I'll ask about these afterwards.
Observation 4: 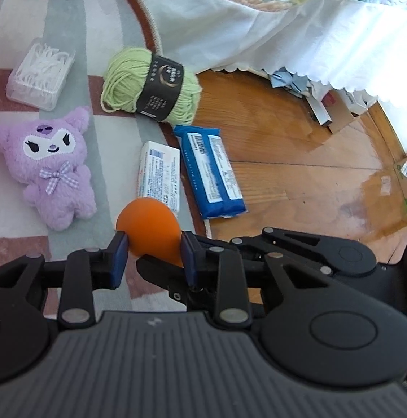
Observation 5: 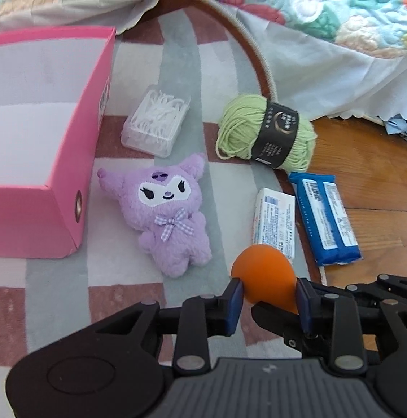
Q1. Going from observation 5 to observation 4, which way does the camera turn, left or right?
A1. right

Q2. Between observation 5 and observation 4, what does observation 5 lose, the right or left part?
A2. right

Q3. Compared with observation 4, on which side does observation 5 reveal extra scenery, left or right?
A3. left

